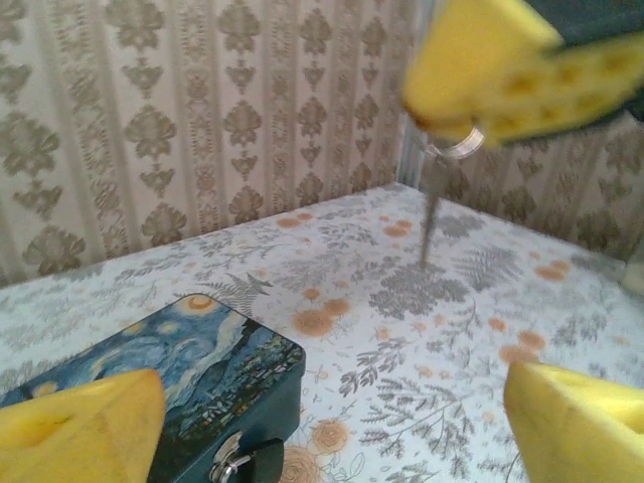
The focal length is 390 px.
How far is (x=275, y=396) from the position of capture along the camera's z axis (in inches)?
10.33

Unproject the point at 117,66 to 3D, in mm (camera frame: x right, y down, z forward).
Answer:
(-253, -212, 470)

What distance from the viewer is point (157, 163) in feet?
1.787

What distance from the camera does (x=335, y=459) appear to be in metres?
0.295

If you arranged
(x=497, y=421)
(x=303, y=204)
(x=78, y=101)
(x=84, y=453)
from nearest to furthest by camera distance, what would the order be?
(x=84, y=453)
(x=497, y=421)
(x=78, y=101)
(x=303, y=204)

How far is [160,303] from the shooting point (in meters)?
0.452

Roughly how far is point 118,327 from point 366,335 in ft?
0.866

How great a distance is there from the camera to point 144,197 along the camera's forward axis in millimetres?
549

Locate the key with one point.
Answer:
[431, 206]

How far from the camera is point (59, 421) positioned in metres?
0.071

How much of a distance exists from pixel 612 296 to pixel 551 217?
0.777ft

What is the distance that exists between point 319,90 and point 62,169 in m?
0.417

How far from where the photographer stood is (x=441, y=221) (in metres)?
0.718

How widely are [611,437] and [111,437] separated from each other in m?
0.087

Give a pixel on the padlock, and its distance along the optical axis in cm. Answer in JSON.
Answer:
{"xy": [258, 465], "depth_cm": 25.3}

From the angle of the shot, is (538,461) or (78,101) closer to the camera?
(538,461)

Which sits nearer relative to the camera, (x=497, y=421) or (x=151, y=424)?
(x=151, y=424)

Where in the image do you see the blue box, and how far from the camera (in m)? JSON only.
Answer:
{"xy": [191, 346], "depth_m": 0.287}

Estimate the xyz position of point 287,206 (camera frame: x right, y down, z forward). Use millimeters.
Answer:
(-71, -66, 733)

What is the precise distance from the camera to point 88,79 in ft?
1.495
